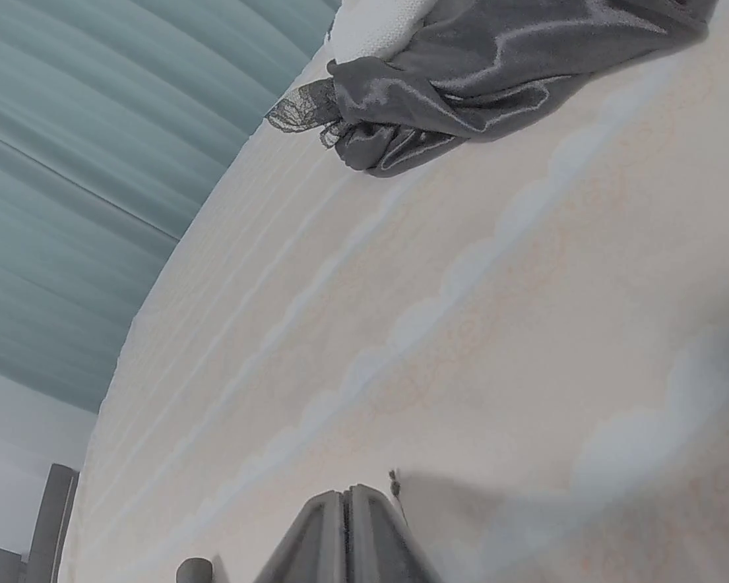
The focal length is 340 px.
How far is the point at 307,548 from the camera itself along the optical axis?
0.201ft

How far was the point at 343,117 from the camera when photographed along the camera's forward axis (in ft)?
0.641

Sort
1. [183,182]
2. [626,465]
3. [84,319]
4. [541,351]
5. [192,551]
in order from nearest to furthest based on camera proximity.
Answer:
[626,465]
[541,351]
[192,551]
[183,182]
[84,319]

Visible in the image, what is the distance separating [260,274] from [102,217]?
5.090 ft

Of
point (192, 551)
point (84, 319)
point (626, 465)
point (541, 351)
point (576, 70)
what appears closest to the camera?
point (626, 465)

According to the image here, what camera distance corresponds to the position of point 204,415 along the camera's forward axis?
232 millimetres

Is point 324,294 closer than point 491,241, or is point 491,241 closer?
point 491,241

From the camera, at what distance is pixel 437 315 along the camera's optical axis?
0.121 metres

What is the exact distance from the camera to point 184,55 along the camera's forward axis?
1.063 metres

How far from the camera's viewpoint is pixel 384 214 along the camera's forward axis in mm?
180

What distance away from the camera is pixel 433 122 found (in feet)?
0.504

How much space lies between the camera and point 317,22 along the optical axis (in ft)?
3.713

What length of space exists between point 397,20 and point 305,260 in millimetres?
157

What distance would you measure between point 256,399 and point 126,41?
1525 mm

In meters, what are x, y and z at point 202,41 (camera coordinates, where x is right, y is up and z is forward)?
(-0.593, 0.963, 1.055)

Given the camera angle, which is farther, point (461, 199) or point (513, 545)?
point (461, 199)

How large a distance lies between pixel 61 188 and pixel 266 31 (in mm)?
1110

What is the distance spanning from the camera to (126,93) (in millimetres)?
1066

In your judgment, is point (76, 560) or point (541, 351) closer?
point (541, 351)

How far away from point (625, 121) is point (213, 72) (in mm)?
1469

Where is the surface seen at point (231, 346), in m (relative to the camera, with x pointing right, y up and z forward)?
(-0.102, -0.042, 0.250)

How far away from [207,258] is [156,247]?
122.6 centimetres

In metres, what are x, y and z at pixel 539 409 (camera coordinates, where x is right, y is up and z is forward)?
(0.046, -0.030, 0.080)
